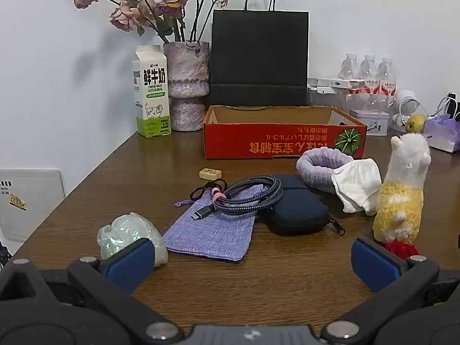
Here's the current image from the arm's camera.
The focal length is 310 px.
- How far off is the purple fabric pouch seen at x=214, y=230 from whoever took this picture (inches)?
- 13.8 inches
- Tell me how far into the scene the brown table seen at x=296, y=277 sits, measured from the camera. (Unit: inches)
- 11.0 inches
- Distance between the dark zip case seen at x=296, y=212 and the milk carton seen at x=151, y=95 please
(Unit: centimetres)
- 53.0 centimetres
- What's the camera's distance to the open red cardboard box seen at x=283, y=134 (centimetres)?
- 58.4 centimetres
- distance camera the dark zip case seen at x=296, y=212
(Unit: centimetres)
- 34.8 centimetres
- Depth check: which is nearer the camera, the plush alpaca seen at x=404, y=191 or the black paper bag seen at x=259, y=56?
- the plush alpaca
